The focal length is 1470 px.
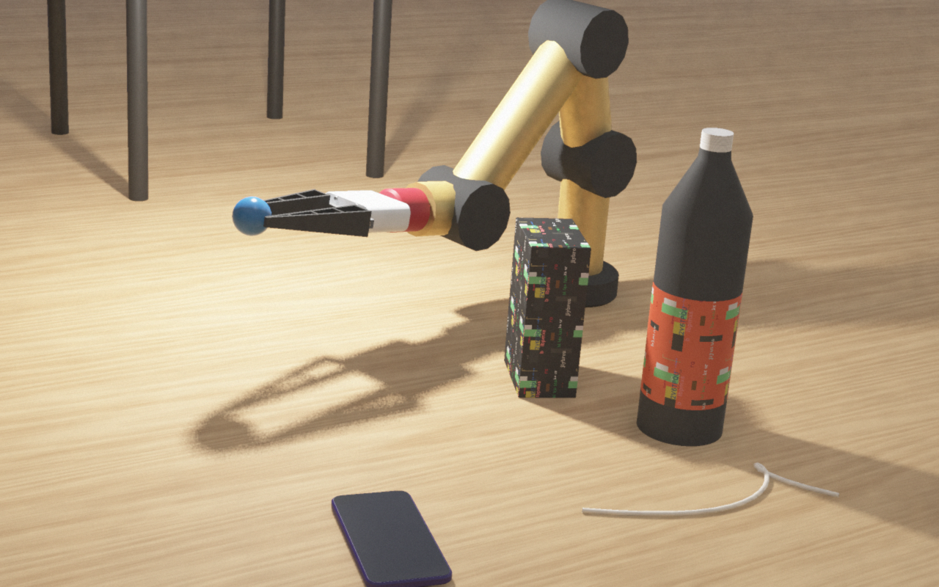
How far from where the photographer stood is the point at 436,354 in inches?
64.78

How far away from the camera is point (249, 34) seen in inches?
128.79

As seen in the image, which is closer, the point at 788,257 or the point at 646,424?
the point at 646,424

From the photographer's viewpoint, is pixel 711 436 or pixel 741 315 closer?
pixel 711 436

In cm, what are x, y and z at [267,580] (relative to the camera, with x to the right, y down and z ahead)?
(-16.3, 23.1, 118.6)

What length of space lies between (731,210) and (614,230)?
28.59 inches

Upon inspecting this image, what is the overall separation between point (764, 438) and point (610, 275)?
15.37 inches

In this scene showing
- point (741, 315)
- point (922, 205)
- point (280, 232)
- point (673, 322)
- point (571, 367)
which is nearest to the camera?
point (673, 322)

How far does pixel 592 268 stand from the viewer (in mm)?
1819

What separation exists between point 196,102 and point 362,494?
4.914 feet

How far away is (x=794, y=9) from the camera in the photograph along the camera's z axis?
415.2cm

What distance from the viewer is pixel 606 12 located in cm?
167.6

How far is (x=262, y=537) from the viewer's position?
1247mm

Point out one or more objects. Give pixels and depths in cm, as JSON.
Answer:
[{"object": "box", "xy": [546, 307], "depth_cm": 151.6}]

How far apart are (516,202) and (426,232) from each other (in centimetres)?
57.7

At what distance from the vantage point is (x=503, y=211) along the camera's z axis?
1.70 m

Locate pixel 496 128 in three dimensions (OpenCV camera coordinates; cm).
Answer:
(3.1, -19.0, 168.8)

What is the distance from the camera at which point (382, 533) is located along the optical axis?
1252 millimetres
